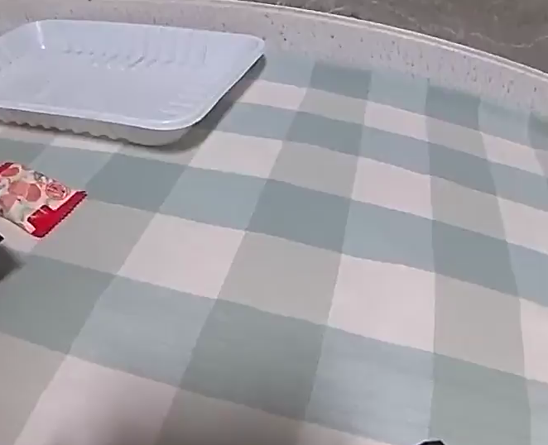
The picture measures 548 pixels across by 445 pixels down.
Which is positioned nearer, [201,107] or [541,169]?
[201,107]

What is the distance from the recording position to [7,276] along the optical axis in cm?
23.8

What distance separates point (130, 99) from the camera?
0.402 meters

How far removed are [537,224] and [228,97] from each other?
0.865ft

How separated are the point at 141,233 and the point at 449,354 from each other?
0.572 feet

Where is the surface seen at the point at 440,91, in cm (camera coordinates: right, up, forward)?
(16.2, 12.9, 46.1)

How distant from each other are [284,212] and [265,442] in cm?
14.9

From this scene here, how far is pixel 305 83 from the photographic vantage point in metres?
0.455

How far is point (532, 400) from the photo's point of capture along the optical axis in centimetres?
21.2

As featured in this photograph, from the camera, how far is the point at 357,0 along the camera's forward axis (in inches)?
17.71

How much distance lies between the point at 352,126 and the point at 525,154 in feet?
0.531

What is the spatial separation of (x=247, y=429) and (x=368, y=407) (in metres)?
0.053

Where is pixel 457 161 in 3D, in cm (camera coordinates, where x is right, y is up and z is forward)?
(14.5, 5.1, 38.0)

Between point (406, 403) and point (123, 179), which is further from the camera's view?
point (123, 179)

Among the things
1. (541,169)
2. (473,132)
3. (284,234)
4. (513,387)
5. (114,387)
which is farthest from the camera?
(473,132)

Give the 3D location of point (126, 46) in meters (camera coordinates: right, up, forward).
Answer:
(-0.144, 0.184, 0.483)

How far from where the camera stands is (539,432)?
198 mm

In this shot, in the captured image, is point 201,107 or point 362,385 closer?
point 362,385

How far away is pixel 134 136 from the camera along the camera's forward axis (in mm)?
342

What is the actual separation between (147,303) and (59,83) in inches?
11.41

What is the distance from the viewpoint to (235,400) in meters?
0.198

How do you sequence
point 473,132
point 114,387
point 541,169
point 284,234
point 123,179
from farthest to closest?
point 473,132 > point 541,169 > point 123,179 > point 284,234 > point 114,387

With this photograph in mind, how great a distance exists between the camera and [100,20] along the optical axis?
0.495 m
